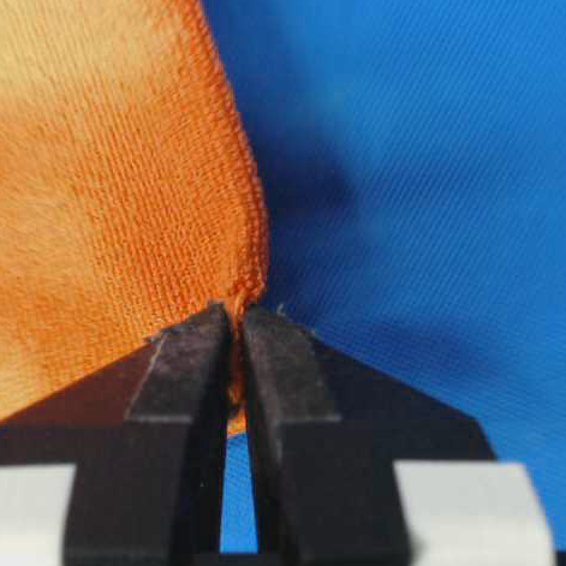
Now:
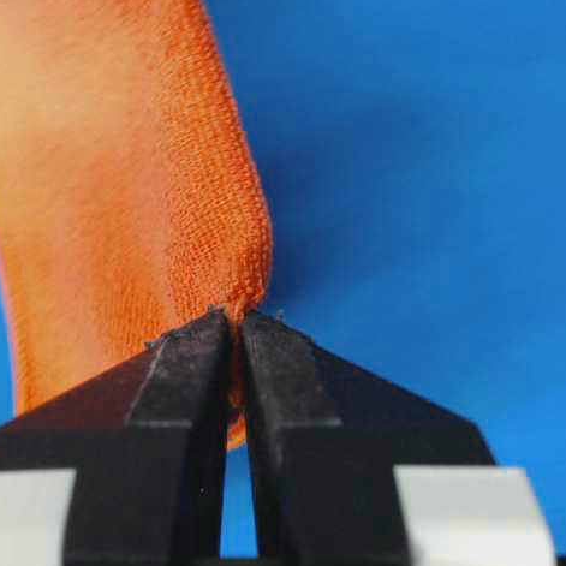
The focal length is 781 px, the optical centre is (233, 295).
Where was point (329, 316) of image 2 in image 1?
[466, 260]
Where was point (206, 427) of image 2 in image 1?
on the gripper
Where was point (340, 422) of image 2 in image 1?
on the gripper
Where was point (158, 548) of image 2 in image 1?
on the gripper
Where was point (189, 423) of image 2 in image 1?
on the gripper
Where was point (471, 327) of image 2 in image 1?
out of view
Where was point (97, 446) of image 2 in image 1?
on the gripper
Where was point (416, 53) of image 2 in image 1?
out of view
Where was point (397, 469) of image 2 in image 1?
on the gripper
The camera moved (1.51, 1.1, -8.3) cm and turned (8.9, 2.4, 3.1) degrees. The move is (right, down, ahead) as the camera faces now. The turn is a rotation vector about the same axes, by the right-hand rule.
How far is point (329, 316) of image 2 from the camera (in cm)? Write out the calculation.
In image 1: (466, 260)
Lens distortion: small
Without the rotation = (466, 260) rotated by (-8.9, -2.4, -3.1) degrees = (433, 370)
Disparity in x = 433 - 329 = 104 px
Pixels from centre = 433 - 233 = 200 px
Depth = (focal length * move right - pixels from centre * move ahead) / disparity = (781 * 1.51 - 200 * (-8.3)) / 104 = (1179.31 - (-1660)) / 104 = 2839.31 / 104 = 27.3 cm
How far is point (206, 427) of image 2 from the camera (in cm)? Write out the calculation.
In image 1: it moves with the camera, so can't triangulate
Depth by eye: about 10.7 cm
